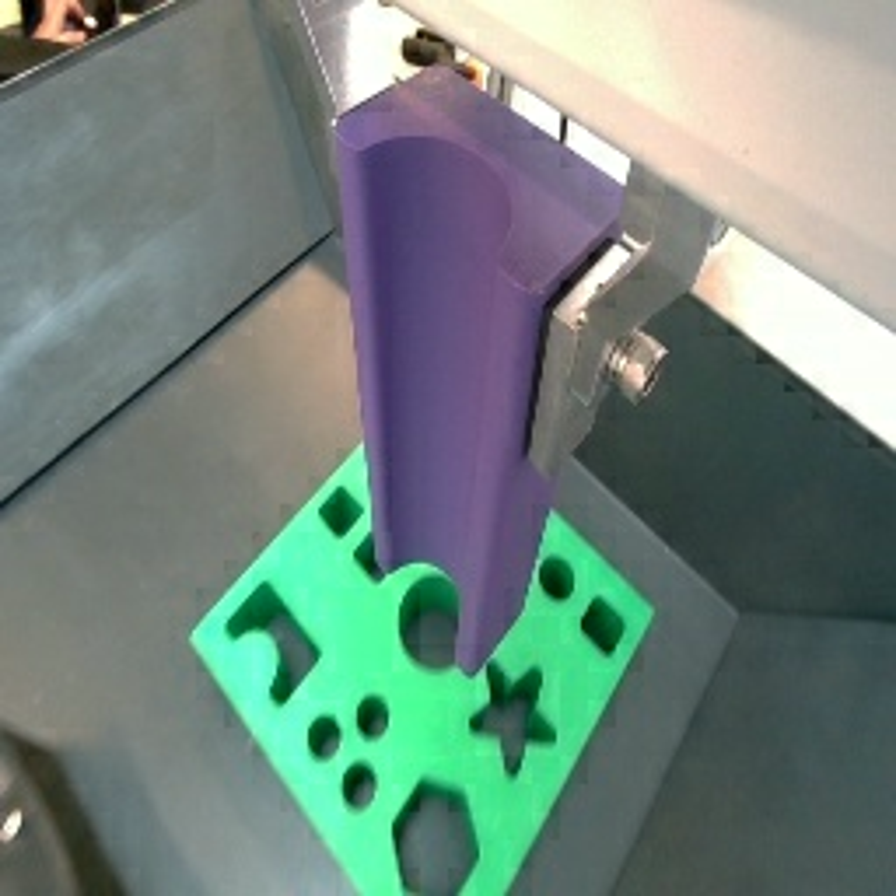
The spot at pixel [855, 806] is 3.4 inches above the table.
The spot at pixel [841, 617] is 2.2 inches above the table.
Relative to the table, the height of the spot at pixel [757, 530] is 2.5 inches.
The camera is 16.3 inches above the table.
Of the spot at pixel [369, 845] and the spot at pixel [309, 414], the spot at pixel [309, 414] is lower.
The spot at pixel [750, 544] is 2.0 inches above the table.
